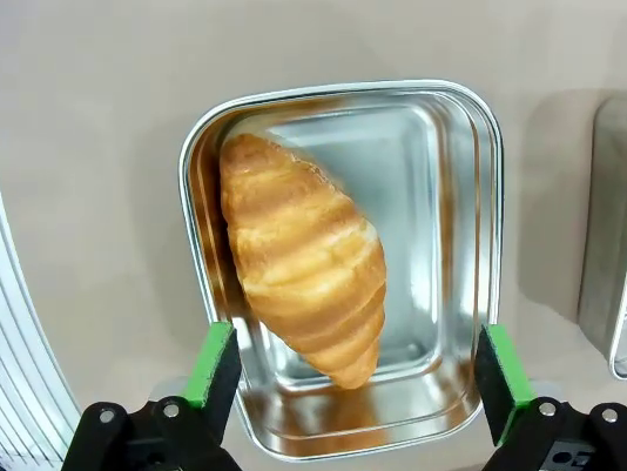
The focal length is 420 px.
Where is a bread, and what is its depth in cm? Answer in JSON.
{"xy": [303, 257], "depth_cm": 17.6}
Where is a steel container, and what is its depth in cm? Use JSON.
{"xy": [486, 228], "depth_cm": 18.2}
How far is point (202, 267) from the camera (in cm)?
15.8
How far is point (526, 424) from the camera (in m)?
0.083
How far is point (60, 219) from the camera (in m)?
0.200
